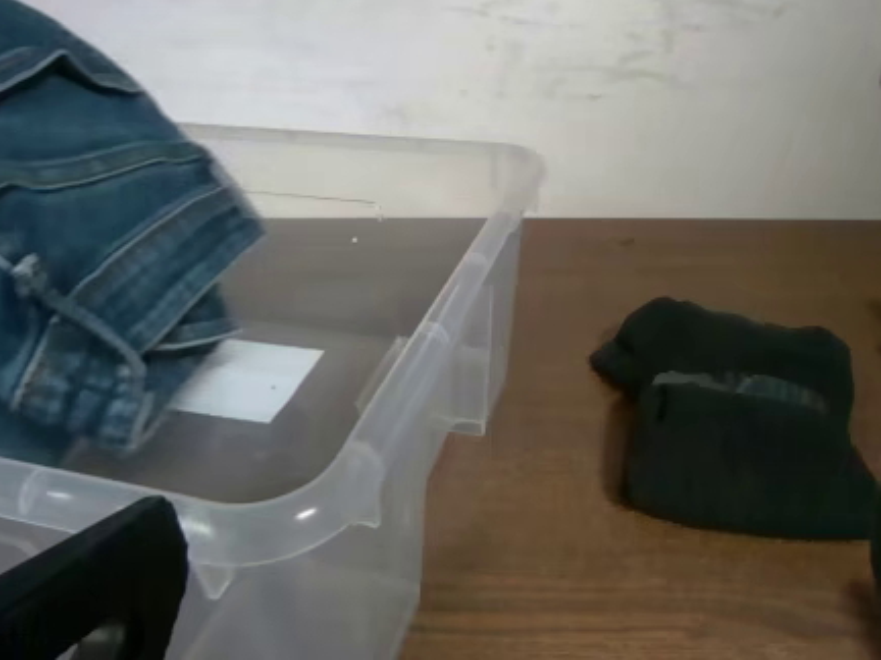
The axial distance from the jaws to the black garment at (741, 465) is 0.17m.
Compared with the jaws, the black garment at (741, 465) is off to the right.
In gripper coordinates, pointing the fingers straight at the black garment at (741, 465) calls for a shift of 0.11m to the right and 0.13m down.
